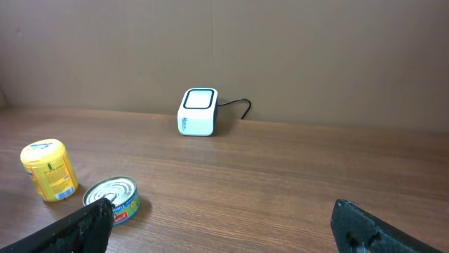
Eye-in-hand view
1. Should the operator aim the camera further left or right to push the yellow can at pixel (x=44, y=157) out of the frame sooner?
right
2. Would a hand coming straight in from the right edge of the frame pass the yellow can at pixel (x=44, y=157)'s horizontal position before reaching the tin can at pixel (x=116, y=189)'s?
no
